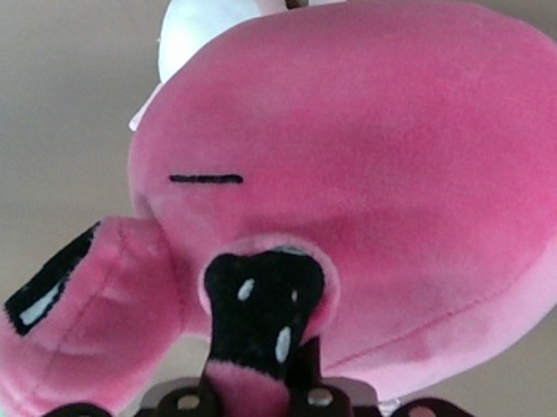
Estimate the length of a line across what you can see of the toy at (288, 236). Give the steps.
True size ≈ 12.1 cm
Edge pixels: (179, 70), (394, 395)
Apparent size = √((394 − 179)² + (395 − 70)²) = 390 px
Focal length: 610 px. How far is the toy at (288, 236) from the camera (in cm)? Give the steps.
Depth = focal length × true size ÷ apparent size = 610 × 12.1 ÷ 390 = 18.9 cm
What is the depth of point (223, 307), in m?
0.138
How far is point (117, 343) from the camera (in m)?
0.164
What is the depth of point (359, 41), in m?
0.198
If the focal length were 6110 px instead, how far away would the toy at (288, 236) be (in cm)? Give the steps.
Depth = focal length × true size ÷ apparent size = 6110 × 12.1 ÷ 390 = 189.6 cm
